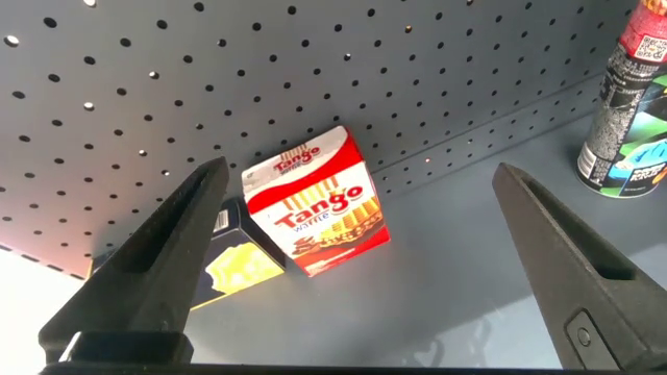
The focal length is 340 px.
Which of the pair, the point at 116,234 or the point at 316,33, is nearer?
the point at 316,33

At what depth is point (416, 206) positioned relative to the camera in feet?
1.253

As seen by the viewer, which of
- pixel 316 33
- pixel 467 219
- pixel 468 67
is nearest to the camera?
pixel 316 33

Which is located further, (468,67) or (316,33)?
(468,67)

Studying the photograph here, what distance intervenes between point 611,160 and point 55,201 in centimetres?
47.1

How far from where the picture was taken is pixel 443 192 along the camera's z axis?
384 millimetres

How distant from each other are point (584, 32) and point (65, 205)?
46.4cm

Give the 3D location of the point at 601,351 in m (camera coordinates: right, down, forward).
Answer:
(0.062, 0.037, 0.078)

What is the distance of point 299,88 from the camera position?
10.20 inches

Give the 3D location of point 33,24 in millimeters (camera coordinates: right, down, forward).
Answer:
(-161, -90, 182)

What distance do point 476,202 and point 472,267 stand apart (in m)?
0.075

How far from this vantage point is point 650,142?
273 millimetres

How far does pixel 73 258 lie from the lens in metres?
0.328

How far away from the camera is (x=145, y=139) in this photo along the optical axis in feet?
0.835

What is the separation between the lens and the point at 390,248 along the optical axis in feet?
1.192

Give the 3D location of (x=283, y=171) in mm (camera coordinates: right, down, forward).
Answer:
(-39, -16, 275)

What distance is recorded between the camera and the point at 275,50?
0.232m

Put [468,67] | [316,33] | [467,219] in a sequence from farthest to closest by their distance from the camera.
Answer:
[467,219] → [468,67] → [316,33]

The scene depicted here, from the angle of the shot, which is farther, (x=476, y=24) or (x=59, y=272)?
(x=59, y=272)

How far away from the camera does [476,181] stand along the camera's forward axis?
380mm

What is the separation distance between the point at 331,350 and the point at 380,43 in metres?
0.271

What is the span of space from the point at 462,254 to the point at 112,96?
0.323 metres

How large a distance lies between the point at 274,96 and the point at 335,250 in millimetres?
164
